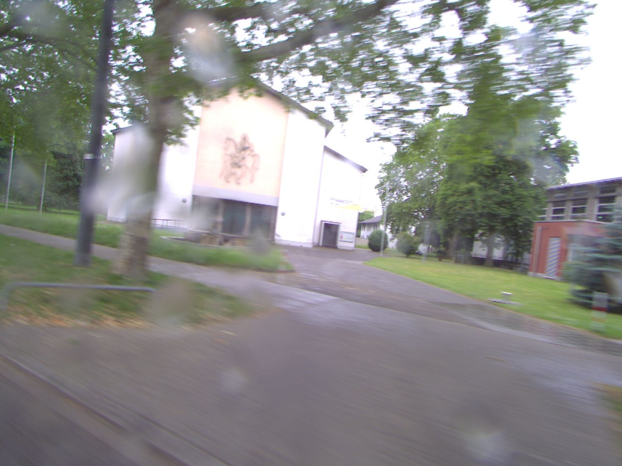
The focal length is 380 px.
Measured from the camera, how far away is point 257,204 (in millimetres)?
37606

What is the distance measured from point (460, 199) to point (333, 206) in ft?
38.5

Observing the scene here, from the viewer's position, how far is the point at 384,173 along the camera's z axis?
64097 millimetres

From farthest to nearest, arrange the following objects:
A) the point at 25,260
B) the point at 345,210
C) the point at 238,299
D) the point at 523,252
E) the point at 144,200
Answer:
the point at 345,210
the point at 523,252
the point at 25,260
the point at 238,299
the point at 144,200

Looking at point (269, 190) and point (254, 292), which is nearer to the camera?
point (254, 292)

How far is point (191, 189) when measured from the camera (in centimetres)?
3574

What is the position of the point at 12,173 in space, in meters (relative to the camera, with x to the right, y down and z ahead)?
(-32.77, -6.27, 41.84)

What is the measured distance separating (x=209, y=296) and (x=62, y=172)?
42.1 metres

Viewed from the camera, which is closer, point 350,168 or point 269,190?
point 269,190

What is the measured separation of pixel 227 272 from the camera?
1162cm

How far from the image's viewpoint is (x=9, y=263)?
787 centimetres

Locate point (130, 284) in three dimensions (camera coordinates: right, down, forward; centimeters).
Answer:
(-313, 86, 659)

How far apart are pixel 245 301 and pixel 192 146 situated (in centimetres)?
3108

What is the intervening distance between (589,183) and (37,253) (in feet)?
128

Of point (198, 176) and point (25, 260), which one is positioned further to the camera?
point (198, 176)

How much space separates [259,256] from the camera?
17124 mm

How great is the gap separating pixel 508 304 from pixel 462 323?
16.3 ft

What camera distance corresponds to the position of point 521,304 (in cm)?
1249

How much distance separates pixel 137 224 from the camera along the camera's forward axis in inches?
265

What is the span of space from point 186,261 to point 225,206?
978 inches

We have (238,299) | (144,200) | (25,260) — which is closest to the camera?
(144,200)

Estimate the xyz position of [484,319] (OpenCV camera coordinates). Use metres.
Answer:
(4.11, 1.99, 9.13)

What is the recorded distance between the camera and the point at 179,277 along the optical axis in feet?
30.0
